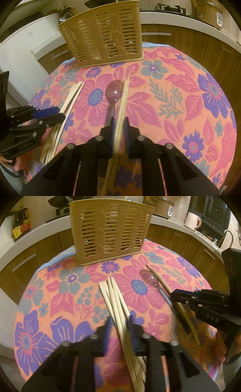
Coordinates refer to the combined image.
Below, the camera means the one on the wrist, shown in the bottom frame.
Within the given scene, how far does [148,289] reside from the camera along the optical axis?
0.173m

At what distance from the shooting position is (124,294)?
0.526 ft

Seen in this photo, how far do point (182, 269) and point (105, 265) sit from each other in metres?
0.232

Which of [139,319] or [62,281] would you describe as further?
[62,281]

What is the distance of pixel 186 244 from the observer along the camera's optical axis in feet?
2.192

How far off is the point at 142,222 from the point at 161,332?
0.766 ft

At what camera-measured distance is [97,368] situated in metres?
0.092

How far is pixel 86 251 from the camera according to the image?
0.169 metres

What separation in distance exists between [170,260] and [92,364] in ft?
1.046

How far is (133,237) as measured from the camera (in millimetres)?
191

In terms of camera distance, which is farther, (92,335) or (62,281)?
(62,281)

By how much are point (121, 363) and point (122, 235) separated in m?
0.234

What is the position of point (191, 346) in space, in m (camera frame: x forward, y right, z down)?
(0.114, 0.132, 0.093)

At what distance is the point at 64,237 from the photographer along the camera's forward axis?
0.249 meters

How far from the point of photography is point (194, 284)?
0.683 ft

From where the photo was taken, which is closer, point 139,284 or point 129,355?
point 129,355

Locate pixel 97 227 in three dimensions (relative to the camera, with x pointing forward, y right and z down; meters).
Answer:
(0.134, -0.042, -0.127)
